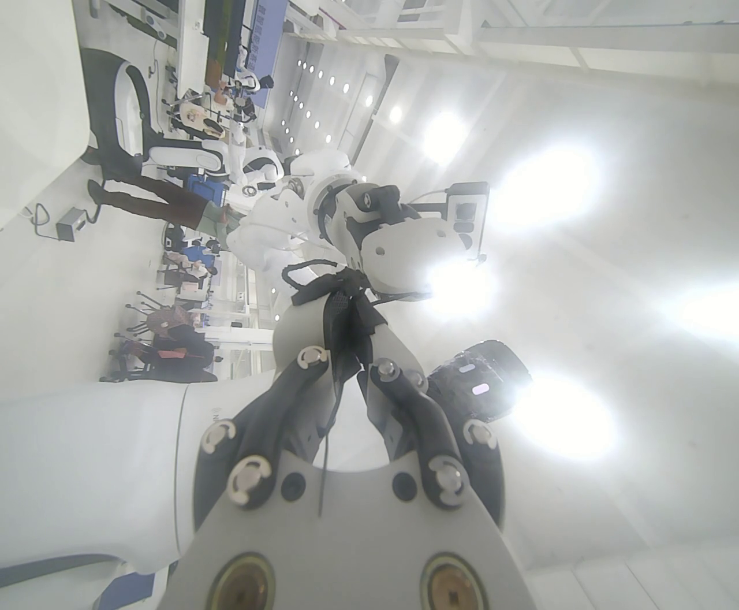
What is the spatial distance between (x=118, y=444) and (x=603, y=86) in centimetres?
619.9

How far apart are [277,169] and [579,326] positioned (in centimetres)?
512.2

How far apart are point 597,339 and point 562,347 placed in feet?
1.64

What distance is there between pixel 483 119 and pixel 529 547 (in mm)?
8109

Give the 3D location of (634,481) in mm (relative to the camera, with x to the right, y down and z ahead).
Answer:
(4174, 2664, 3843)

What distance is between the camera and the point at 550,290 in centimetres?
457.7

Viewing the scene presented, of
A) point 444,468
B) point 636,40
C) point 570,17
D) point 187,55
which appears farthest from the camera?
point 570,17

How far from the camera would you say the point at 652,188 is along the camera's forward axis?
3480 mm

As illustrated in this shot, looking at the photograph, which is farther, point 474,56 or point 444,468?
point 474,56

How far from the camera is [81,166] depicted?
1.88m

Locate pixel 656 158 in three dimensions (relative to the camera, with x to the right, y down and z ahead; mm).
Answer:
(3992, -1914, 3415)

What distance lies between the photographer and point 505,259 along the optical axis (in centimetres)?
507.0

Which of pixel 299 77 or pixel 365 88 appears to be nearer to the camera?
pixel 365 88

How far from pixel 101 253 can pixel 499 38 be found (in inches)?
257.25

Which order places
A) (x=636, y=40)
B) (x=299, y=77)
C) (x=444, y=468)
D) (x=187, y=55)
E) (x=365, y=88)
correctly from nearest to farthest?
(x=444, y=468) < (x=187, y=55) < (x=636, y=40) < (x=365, y=88) < (x=299, y=77)

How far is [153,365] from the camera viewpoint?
131.48 inches

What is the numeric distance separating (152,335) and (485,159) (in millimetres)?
6580

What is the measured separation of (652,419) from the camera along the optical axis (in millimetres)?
3717

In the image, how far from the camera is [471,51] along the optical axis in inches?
198.99

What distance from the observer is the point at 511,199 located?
492.4 centimetres

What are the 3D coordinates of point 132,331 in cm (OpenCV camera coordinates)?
(-309.3, 40.1, 357.4)

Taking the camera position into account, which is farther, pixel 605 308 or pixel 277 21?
pixel 277 21

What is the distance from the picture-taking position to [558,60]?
13.179 ft
